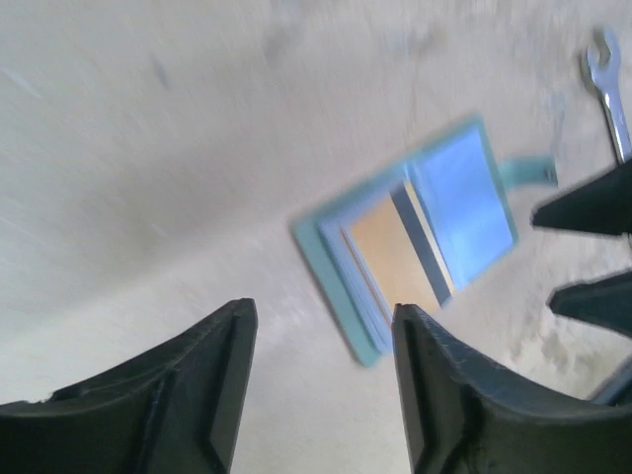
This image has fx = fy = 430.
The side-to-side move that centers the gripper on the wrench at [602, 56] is 23.0 cm right.
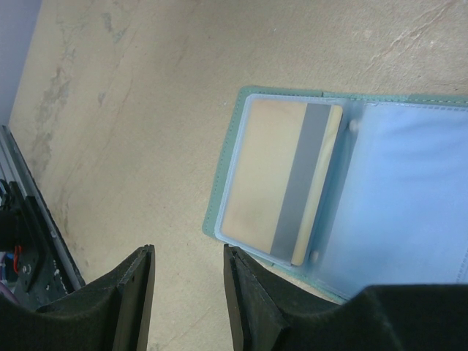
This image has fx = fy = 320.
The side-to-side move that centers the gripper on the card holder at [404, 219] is 9.4 cm right.
